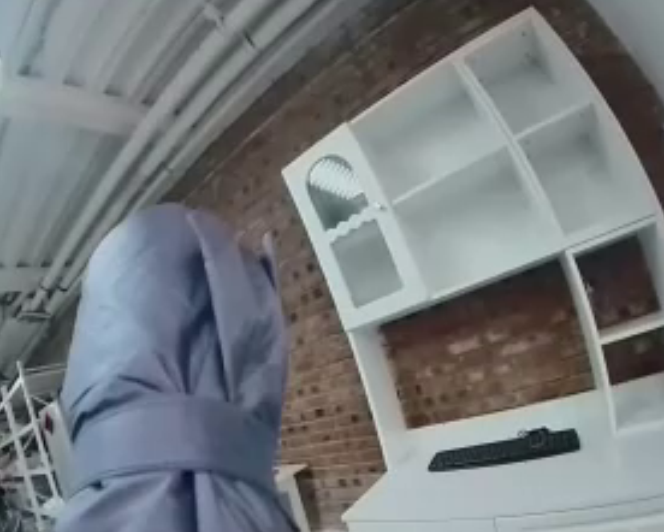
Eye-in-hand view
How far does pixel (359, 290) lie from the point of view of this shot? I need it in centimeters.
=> 129.1 centimeters.
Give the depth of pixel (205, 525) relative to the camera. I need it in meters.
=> Roughly 0.065 meters.
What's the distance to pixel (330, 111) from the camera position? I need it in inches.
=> 69.0 inches, roughly.
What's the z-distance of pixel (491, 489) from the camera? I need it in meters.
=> Around 0.853 meters.
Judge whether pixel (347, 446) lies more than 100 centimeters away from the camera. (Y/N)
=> Y
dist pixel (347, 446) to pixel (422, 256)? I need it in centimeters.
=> They're about 88.3 centimeters apart.
